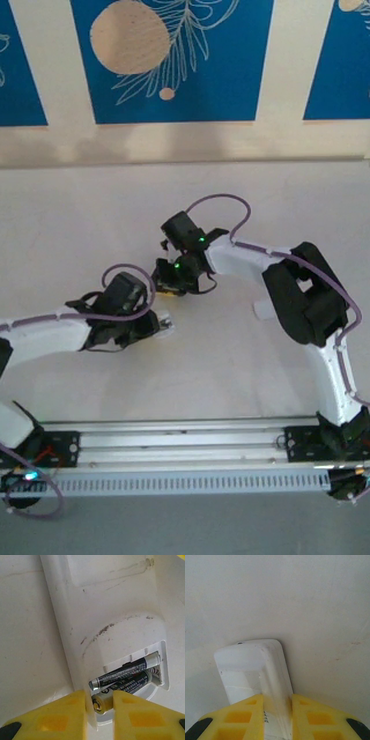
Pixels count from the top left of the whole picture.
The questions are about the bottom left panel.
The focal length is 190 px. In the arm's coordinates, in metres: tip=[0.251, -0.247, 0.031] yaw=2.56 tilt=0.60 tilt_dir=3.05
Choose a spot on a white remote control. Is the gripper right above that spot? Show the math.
White remote control: at (106, 609)
Spot straight below the gripper: (100, 700)
Gap right in the picture: about 0.004 m
Gap up in the picture: about 0.045 m
Picture right, in the arm's axes = (cos(yaw), sin(yaw)) = (cos(2.56), sin(2.56)) = (-0.836, 0.549)
Picture up, in the arm's axes = (-sin(yaw), cos(yaw)) = (-0.549, -0.836)
Move = gap right * picture right + gap up * picture up = 0.004 * (-0.836, 0.549) + 0.045 * (-0.549, -0.836) = (-0.028, -0.035) m
New position = tip + move = (0.251, -0.247) + (-0.028, -0.035) = (0.223, -0.282) m
Distance to move = sqrt((-0.028)^2 + (-0.035)^2) = 0.045 m
Lined up (within 0.02 m)? 0.045 >= 0.02, so no
